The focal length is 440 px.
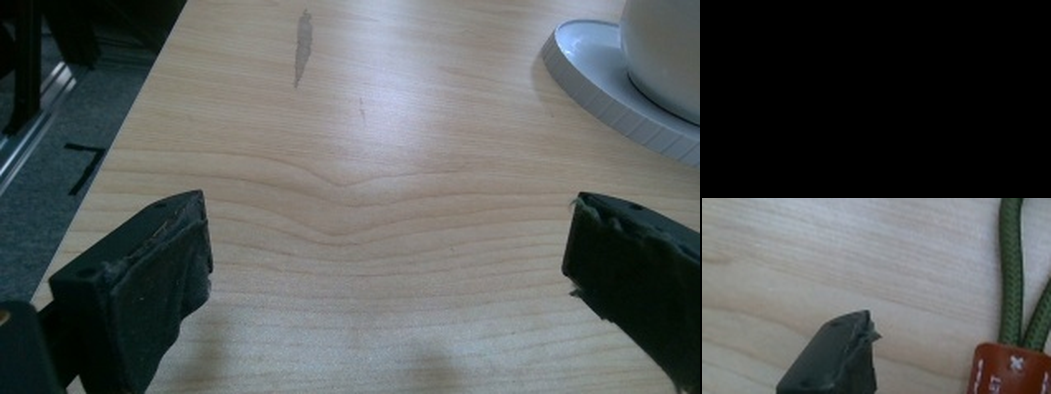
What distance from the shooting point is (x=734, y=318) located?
156mm

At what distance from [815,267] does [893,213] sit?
32 millimetres

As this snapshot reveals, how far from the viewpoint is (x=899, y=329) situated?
0.14 meters

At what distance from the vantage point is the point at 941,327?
0.467 ft

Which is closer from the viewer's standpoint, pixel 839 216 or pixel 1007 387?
pixel 1007 387

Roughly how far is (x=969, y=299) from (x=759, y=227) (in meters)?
0.07

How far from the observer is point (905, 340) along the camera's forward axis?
0.14 meters

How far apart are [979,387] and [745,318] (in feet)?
0.27

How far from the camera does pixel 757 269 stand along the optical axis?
156 mm

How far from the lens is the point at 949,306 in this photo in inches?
5.60

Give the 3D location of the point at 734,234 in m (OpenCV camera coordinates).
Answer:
(-0.047, -0.020, 0.158)

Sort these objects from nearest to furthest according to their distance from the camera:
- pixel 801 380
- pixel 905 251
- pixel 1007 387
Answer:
pixel 801 380
pixel 1007 387
pixel 905 251

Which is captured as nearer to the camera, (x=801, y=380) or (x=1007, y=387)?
(x=801, y=380)

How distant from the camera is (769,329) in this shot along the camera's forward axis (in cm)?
15.3

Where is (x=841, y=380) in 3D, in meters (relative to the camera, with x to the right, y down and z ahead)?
(-0.006, 0.014, 0.075)

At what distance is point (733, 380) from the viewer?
154 millimetres

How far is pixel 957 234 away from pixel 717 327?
0.09 m

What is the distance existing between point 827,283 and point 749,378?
4.1cm

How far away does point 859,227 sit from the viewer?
15.1 cm

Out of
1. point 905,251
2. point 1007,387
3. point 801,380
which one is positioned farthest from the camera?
point 905,251

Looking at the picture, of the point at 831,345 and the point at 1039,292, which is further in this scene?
the point at 1039,292

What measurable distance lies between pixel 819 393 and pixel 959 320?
0.264 ft

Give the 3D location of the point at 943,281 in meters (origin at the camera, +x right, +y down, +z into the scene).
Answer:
(0.023, -0.005, 0.144)
